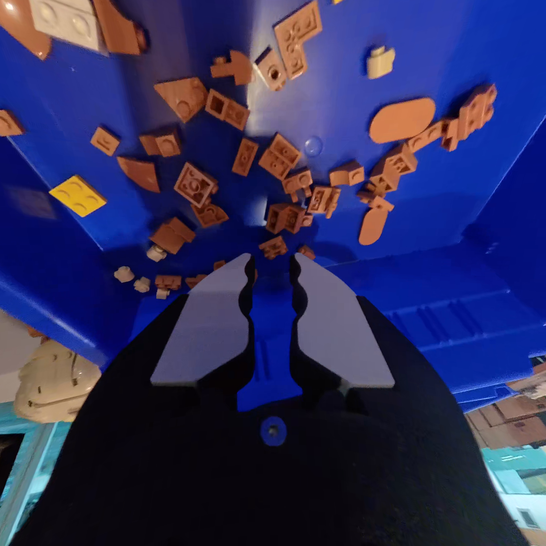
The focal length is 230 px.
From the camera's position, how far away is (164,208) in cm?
12.7

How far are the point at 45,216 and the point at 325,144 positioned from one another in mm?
139

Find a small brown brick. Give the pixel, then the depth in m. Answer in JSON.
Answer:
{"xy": [273, 246], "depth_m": 0.153}

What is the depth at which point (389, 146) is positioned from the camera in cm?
12.3

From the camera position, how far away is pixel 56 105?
0.09 meters

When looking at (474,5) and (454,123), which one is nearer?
(474,5)

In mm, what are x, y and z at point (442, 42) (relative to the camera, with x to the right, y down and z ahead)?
(70, -96, 95)

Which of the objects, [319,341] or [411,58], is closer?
[319,341]

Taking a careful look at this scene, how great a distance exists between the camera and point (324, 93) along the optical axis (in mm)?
101

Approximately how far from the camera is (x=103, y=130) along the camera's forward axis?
3.72 inches

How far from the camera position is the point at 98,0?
0.226 feet

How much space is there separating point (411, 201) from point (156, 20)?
156 mm

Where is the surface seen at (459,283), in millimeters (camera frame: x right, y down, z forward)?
(137, 7, 169)

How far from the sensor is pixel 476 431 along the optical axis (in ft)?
6.12

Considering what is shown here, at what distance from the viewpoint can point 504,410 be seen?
165.6 centimetres

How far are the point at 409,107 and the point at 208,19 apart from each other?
91mm

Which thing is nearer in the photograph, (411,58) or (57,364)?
(411,58)

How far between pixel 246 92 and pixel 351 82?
0.151 ft
